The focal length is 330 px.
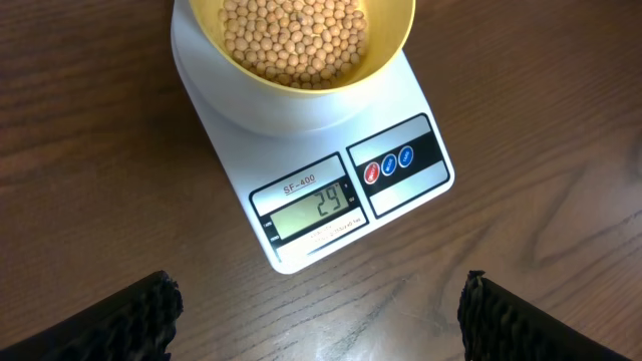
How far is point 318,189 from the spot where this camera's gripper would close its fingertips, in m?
0.13

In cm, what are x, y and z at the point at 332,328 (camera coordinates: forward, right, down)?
(23.7, 0.6, 10.8)

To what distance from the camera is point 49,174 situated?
0.21m

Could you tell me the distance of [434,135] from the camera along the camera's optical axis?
244 mm

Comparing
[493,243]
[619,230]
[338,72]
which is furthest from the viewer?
[619,230]

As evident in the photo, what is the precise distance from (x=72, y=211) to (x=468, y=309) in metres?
0.24

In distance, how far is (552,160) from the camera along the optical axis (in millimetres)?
287

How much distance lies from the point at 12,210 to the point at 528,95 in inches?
15.74

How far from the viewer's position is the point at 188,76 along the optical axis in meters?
0.20

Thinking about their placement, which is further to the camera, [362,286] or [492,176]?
[492,176]

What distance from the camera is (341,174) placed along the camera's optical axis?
8.94 inches

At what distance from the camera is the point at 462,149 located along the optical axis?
0.27 m

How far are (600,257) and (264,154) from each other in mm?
307

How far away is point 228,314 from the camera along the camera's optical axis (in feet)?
0.74

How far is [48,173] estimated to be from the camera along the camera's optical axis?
0.21 meters

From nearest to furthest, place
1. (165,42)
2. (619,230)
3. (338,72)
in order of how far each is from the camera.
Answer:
(338,72) < (165,42) < (619,230)

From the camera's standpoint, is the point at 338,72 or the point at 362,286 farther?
the point at 362,286

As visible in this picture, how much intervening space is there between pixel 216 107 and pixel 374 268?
16.0cm

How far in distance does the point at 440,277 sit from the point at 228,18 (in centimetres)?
23.8

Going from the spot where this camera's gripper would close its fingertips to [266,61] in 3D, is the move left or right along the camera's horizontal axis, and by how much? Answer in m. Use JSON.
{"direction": "left", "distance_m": 0.034}

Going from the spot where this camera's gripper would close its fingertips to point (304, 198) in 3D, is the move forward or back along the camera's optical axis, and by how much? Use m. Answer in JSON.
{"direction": "forward", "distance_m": 0.126}

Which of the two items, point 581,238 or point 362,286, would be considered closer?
point 362,286

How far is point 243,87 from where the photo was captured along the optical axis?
0.20 metres

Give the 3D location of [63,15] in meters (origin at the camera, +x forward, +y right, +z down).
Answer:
(0.220, -0.178, -0.113)

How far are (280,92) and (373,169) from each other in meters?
0.09

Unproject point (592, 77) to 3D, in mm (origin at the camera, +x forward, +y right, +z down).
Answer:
(304, 253, -97)

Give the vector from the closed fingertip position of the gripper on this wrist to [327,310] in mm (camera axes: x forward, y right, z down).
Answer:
(142, 3, 61)
